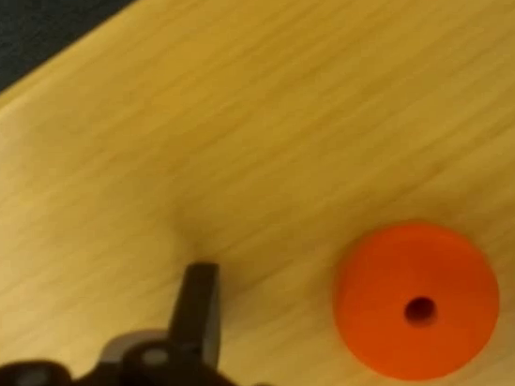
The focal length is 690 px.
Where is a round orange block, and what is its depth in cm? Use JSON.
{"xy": [416, 285], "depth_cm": 15.4}
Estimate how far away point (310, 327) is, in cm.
16.6
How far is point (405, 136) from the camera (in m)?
0.15
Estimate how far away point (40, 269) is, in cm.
16.0
